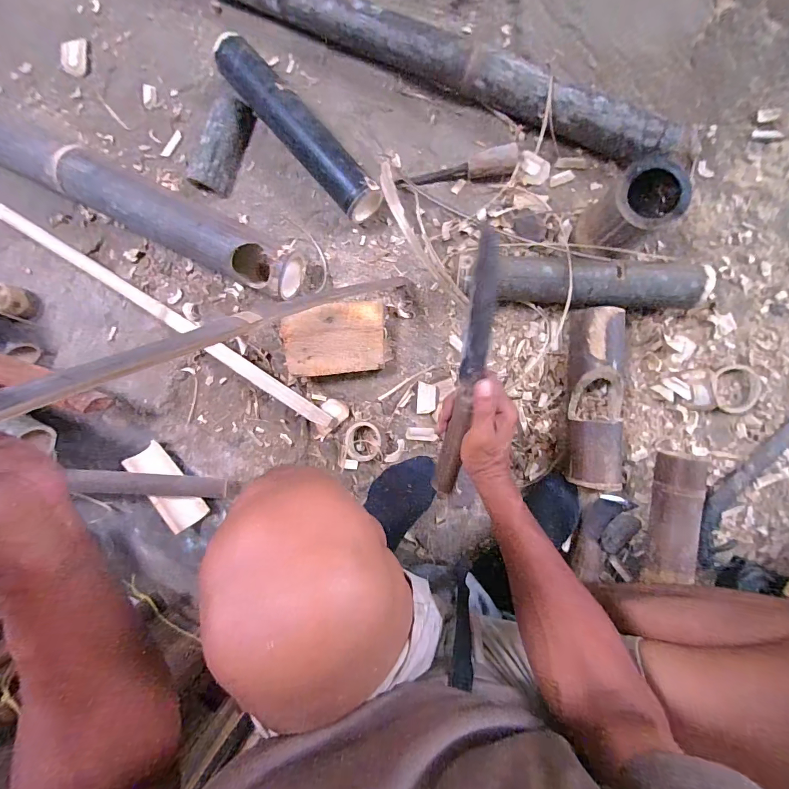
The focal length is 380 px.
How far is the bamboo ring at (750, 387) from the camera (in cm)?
60.9
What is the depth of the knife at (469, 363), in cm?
43.0
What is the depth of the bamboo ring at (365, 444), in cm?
66.8
